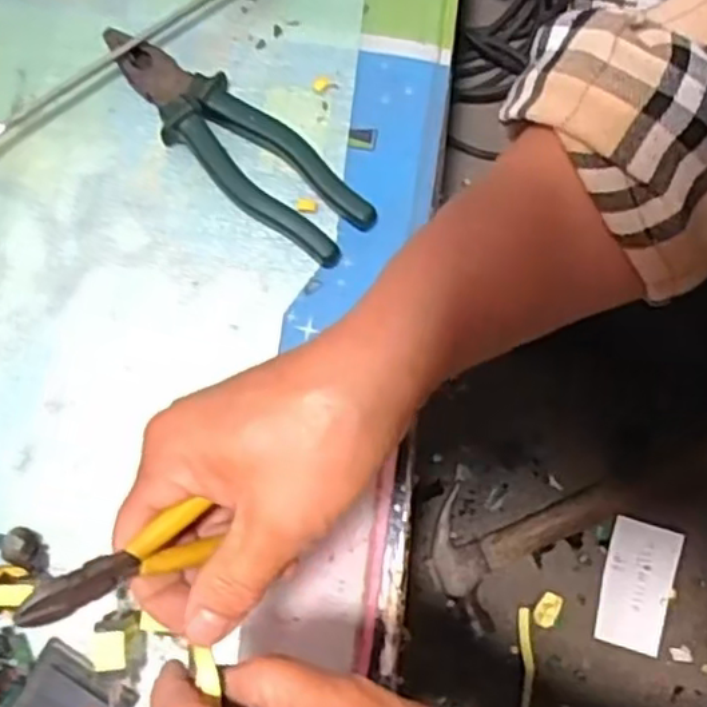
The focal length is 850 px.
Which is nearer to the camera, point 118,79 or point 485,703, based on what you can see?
point 118,79

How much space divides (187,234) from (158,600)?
26.0 centimetres

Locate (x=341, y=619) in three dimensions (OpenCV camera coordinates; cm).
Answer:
(-0.7, 14.4, 46.5)

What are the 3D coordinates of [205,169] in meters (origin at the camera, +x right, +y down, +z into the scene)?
(-0.089, -0.111, 0.505)

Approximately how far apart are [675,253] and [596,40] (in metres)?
0.079

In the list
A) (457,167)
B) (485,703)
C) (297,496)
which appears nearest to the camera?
(297,496)

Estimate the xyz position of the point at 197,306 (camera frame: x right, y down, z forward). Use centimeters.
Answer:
(-9.1, -2.7, 49.2)

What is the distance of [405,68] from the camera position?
0.527 m

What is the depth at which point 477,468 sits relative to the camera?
30.54 inches

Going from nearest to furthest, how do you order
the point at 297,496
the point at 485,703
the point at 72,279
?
the point at 297,496 → the point at 72,279 → the point at 485,703

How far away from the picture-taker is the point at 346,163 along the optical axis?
20.26 inches

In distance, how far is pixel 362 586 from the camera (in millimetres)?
468

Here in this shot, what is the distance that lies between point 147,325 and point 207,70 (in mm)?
166

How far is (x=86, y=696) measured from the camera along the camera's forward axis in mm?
438

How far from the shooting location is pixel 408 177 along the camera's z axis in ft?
1.693

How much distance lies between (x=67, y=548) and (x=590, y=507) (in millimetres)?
459

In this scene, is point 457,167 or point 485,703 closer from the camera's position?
point 485,703

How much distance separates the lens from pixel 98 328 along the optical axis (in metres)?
0.488

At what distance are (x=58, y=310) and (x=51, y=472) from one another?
0.094m

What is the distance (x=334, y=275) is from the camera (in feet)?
1.638

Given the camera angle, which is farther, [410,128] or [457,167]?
[457,167]

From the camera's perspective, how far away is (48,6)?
0.531 meters

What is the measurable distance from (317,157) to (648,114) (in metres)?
0.245
